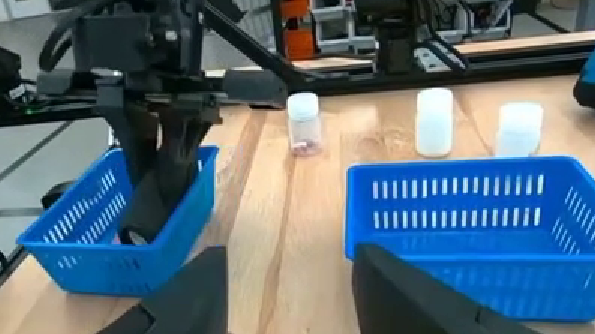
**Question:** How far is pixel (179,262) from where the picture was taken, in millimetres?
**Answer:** Along the camera's viewing axis, pixel (179,262) is 362 mm out.

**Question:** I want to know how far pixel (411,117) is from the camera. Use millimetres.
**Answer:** The depth of pixel (411,117) is 582 mm.

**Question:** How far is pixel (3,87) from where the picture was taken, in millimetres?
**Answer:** The depth of pixel (3,87) is 699 mm.

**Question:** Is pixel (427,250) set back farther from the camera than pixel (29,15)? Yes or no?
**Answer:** No.

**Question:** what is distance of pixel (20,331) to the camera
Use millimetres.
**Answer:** In camera coordinates, pixel (20,331) has a depth of 323 mm.

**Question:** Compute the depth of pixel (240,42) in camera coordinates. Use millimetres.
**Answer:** The camera's distance to pixel (240,42) comes out to 650 mm.

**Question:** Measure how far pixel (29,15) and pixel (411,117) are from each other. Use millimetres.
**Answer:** Straight-line distance, pixel (29,15) to pixel (411,117): 4789 mm.

